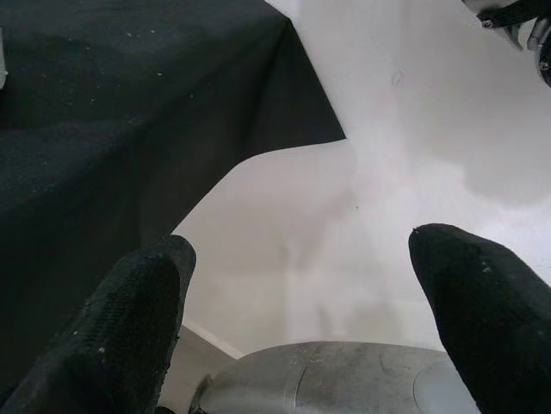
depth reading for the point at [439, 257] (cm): 9
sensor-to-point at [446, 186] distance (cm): 37
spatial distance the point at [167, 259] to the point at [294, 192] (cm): 38
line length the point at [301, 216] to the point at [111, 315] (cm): 42
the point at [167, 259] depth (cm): 8
